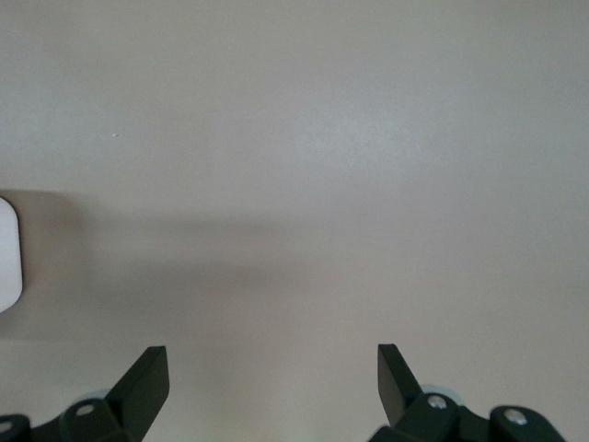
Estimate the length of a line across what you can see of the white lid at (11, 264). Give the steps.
Physical span ≈ 16.5 cm
Endpoints: (11, 204), (11, 306)
Span in the image = 306 − 204 = 102 px
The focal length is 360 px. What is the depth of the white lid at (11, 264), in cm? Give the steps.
Distance from the camera = focal length × physical span ÷ span in the image = 360 × 16.5 ÷ 102 = 58.2 cm
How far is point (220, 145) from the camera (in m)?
0.57
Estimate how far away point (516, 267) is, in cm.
59.7
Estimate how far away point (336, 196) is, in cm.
58.2
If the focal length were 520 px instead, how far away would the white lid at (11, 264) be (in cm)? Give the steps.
Distance from the camera = focal length × physical span ÷ span in the image = 520 × 16.5 ÷ 102 = 84.1 cm
